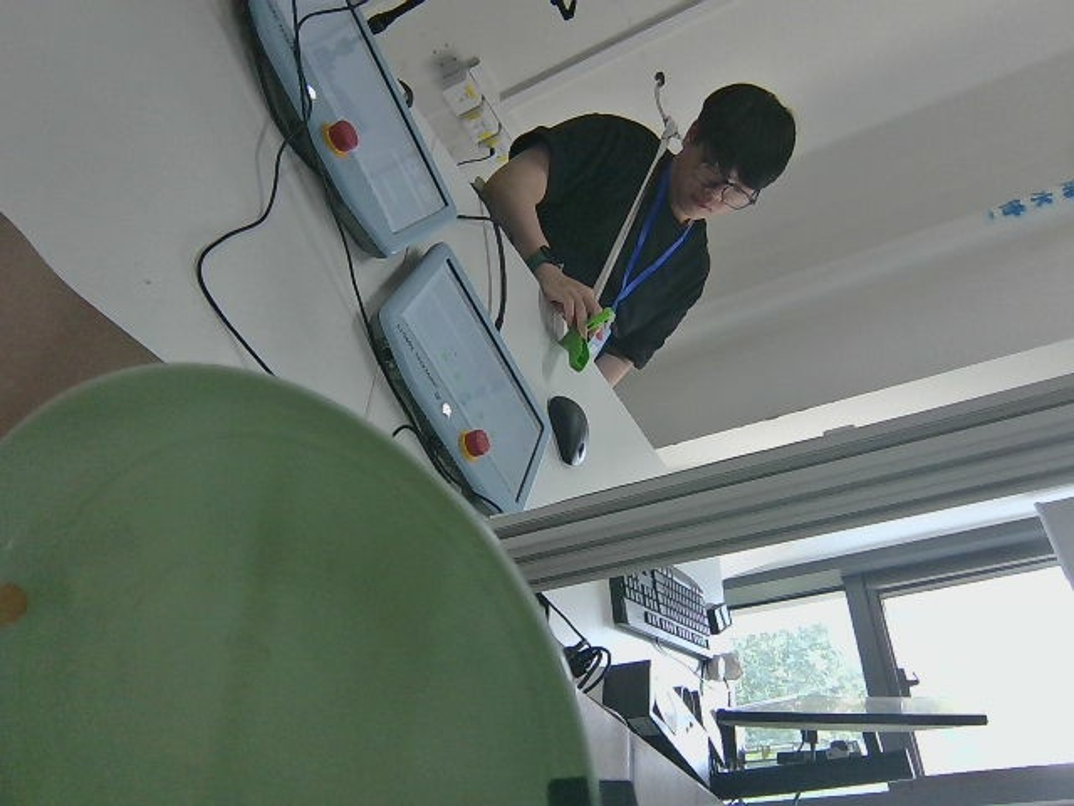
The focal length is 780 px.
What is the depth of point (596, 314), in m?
1.250
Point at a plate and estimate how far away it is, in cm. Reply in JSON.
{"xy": [274, 617], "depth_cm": 21.4}
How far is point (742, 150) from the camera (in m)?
1.387
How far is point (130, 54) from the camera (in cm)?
61.0
